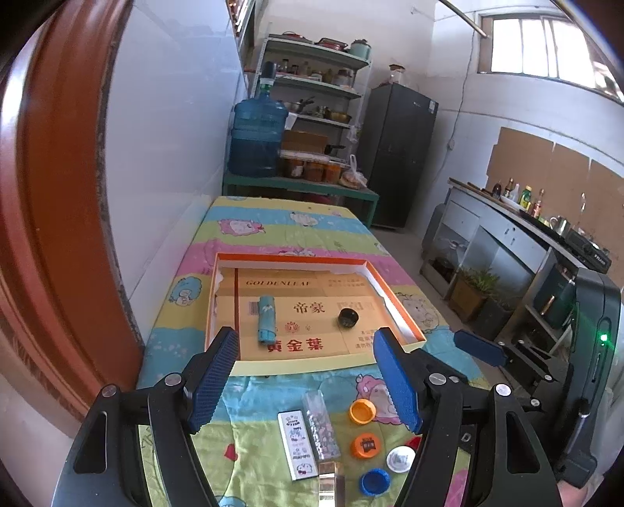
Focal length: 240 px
<question>The surface at (509, 305) and the surface at (197, 135): which one is nearer to the camera?
[1] the surface at (509, 305) [2] the surface at (197, 135)</question>
<answer>2</answer>
<question>How much is the distance from the surface at (391, 174) to the surface at (509, 305)?
[1] 341.5 centimetres [2] 74.5 centimetres [3] 159.5 centimetres</question>
<answer>3</answer>
<question>Camera distance of the surface at (322, 413)?
[1] 13.3 centimetres [2] 4.9 centimetres [3] 8.1 centimetres [4] 21.9 centimetres</question>
<answer>4</answer>
<question>which one closer to camera, the surface at (157, 236) or the surface at (391, 174)?
[1] the surface at (391, 174) [2] the surface at (157, 236)</question>
<answer>2</answer>
<question>How far away from the viewer does the surface at (275, 151) sit?
[1] 63.4 centimetres [2] 109.9 centimetres</question>
<answer>2</answer>
<question>The surface at (197, 135) to the surface at (166, 204), how far?
[1] 13.9 centimetres [2] 34.1 centimetres [3] 21.8 centimetres [4] 8.9 centimetres</question>
<answer>3</answer>
